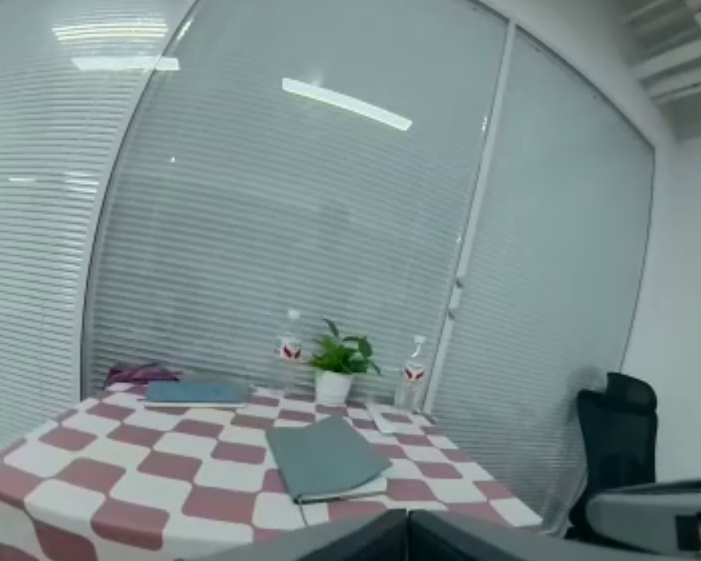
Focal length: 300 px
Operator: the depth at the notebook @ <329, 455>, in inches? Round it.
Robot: Around 17 inches
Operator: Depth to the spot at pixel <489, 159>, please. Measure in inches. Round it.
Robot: Around 40 inches
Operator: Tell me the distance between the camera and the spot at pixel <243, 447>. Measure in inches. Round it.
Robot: Around 18 inches
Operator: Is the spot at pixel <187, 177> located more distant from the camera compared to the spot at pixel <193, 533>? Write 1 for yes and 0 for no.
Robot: 1
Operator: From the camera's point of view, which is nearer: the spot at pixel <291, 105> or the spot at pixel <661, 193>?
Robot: The spot at pixel <291, 105>
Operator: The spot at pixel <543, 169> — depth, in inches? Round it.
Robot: Around 42 inches
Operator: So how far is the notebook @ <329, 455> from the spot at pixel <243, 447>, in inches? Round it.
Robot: Around 6 inches
